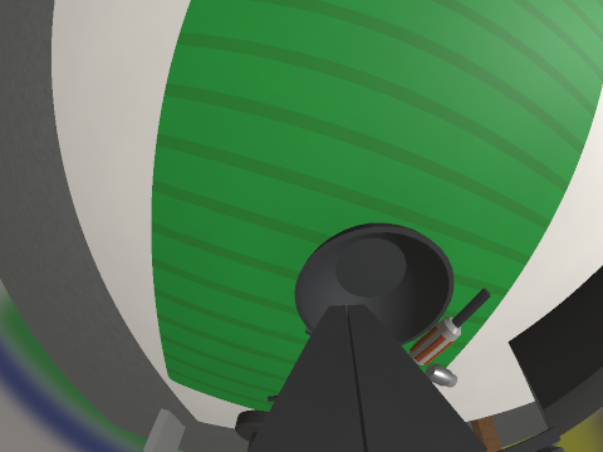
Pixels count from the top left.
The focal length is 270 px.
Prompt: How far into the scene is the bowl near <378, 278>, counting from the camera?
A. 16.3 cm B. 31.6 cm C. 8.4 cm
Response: A. 16.3 cm

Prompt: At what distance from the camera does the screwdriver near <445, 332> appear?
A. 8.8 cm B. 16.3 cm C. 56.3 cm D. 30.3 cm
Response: B. 16.3 cm

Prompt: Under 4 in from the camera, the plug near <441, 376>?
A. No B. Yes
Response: A. No

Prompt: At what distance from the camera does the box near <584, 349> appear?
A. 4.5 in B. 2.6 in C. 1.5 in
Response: A. 4.5 in

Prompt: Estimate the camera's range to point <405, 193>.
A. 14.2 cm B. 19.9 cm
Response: A. 14.2 cm

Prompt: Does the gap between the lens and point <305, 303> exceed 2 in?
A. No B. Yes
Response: B. Yes

